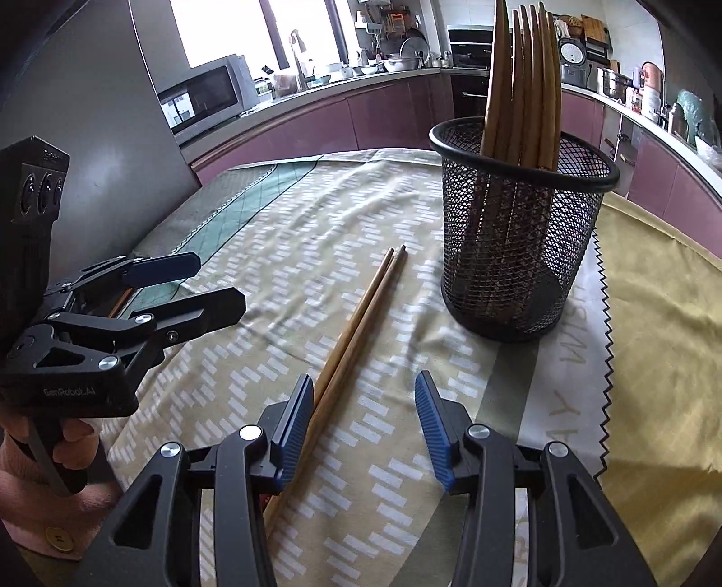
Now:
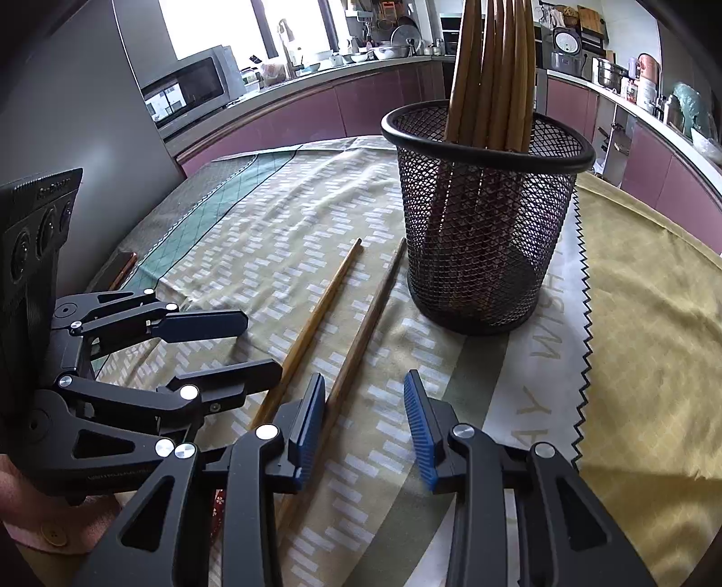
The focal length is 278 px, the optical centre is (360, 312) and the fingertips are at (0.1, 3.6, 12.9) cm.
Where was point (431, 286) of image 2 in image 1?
[467, 295]
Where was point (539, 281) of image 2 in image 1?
[567, 290]
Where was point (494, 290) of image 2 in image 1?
[528, 298]
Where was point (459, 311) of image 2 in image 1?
[496, 319]
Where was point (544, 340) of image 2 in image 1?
[571, 346]
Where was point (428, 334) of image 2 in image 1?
[465, 341]
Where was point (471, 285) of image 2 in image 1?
[508, 294]
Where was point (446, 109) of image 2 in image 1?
[481, 126]
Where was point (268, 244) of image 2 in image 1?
[297, 252]
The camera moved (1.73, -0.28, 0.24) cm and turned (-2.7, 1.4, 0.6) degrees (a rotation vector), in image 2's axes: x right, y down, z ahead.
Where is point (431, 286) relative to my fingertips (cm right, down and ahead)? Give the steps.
Match in image 1: (467, 295)
Lens distortion: too large to triangulate
Estimated depth ≈ 13.1 cm
Right of the camera = (x − centre x) × depth ÷ focal length = (431 − 360) × 13.1 ÷ 278 = 3.3 cm
Down from the camera = (y − centre y) × depth ÷ focal length = (286 − 312) × 13.1 ÷ 278 = -1.2 cm
Offset = (right, down, depth) − fingertips = (3.3, -1.2, 13.1) − (0.1, 3.6, 12.9) = (3.2, -4.8, 0.2) cm
If I closed now, would that point be between the fingertips? no
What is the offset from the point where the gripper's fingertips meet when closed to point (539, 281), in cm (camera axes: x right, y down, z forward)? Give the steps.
Match in image 1: (567, 290)
Lens distortion: too large to triangulate
Estimated depth ≈ 11.2 cm
Right of the camera ≈ 8.5 cm
Down from the camera ≈ -1.5 cm
Offset = (right, down, depth) − fingertips = (8.5, -1.5, 11.2) − (0.1, 3.6, 12.9) = (8.4, -5.1, -1.7) cm
If I closed now, would that point be between the fingertips? no
